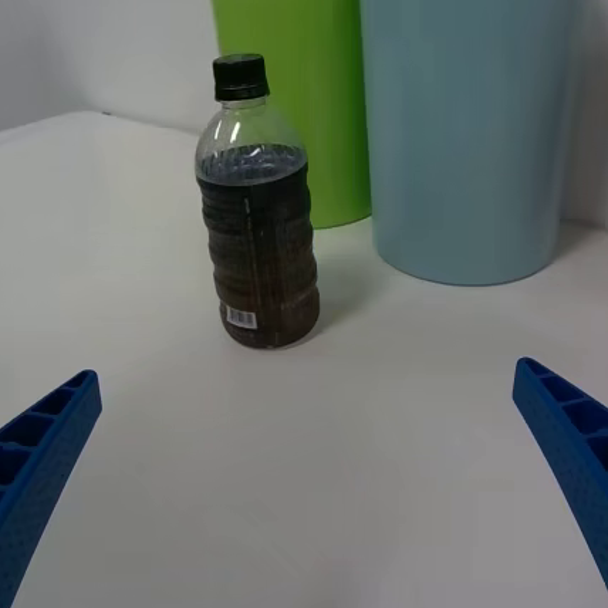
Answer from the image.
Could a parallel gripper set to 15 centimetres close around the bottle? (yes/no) Yes.
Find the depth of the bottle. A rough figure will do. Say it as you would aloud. Thirty-two centimetres.
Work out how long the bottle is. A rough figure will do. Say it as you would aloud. Eighteen centimetres.
